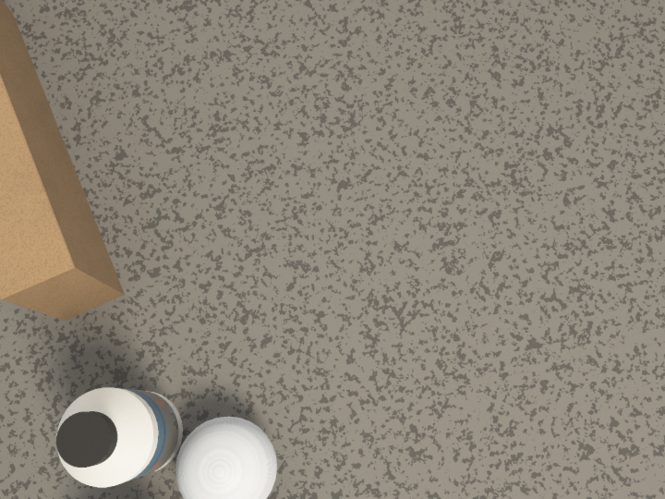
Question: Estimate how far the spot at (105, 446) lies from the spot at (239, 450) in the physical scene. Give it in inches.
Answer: ~3.7 in.

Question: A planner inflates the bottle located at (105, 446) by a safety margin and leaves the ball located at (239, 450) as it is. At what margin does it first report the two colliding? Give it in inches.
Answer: ~0.3 in.

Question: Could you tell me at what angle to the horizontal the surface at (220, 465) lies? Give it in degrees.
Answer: ~8 deg.

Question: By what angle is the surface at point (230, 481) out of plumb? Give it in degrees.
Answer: ~74 deg.

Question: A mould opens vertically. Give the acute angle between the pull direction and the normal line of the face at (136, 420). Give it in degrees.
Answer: ~58 deg.

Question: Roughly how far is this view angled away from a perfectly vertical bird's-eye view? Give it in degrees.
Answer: ~12 deg.

